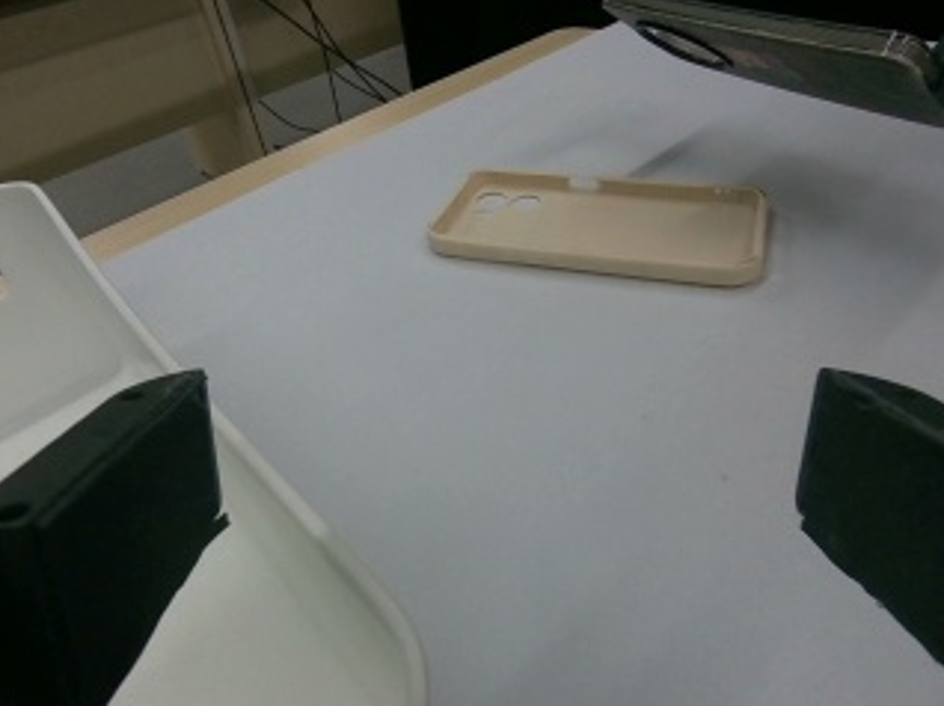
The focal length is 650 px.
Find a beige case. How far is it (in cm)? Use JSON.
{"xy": [601, 223], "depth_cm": 35.4}
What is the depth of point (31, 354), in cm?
27.5
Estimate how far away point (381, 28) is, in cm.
176.9
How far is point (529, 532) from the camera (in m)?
0.214
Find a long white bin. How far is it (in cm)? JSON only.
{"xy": [51, 336], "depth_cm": 27.6}
